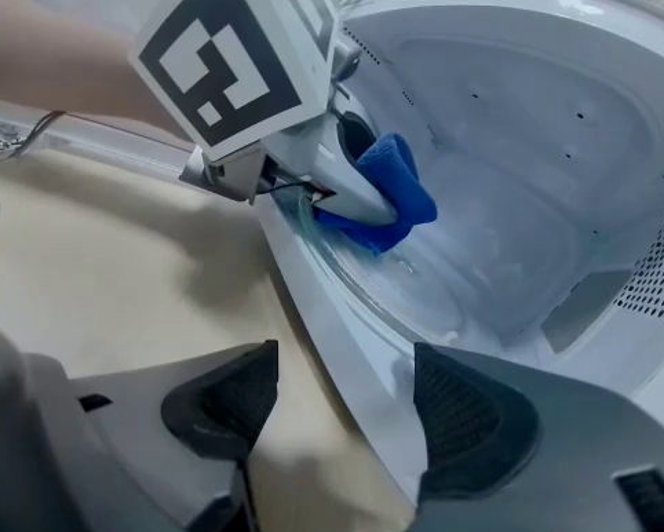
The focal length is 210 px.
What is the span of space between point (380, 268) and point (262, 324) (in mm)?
111

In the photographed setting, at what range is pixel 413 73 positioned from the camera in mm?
171

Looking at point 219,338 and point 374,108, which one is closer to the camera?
point 219,338

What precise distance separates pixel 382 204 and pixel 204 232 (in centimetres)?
14.9

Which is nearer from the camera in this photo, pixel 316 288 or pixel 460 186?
pixel 316 288

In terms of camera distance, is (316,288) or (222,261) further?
(222,261)

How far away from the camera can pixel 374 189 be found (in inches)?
5.38

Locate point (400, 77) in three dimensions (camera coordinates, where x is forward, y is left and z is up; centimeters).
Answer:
(18.5, -8.2, 22.7)

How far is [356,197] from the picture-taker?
0.425 ft

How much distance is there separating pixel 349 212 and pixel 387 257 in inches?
3.33

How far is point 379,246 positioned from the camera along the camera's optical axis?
0.192m

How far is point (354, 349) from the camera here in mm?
102

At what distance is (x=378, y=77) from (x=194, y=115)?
0.225 metres

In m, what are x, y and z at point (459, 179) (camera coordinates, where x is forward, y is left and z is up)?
(0.293, -0.213, 0.140)

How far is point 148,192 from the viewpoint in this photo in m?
0.152

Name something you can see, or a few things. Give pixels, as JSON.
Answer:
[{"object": "glass plate", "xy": [434, 274]}]

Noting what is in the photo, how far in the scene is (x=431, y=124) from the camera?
0.259 m

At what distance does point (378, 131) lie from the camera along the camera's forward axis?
0.498 ft
